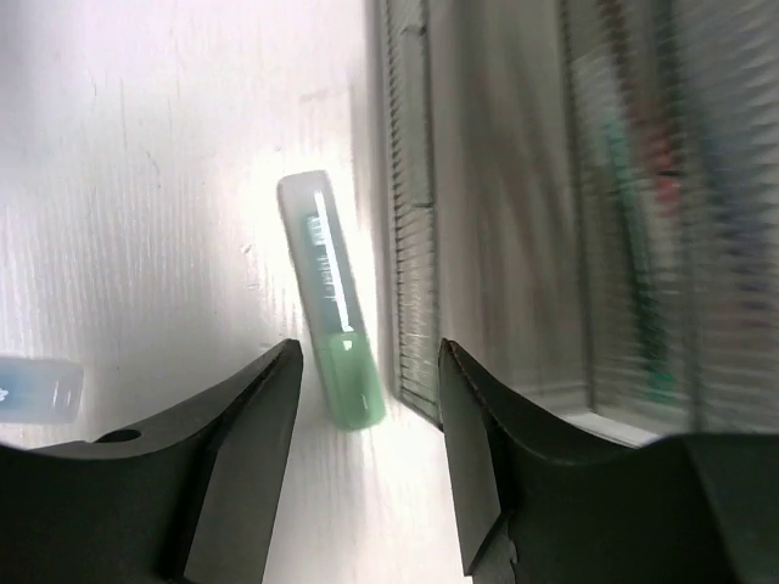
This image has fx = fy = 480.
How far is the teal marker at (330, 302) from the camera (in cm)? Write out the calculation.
Actual span ≈ 12.3 cm
Edge pixels: (298, 174), (362, 428)
Span in the image = √((362 - 298)² + (428 - 174)²) = 262 px
Depth = focal length · actual span / span in the image = 480 · 12.3 / 262 = 22.5 cm
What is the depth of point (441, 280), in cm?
23.8
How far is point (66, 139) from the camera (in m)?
0.197
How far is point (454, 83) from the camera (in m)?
0.244
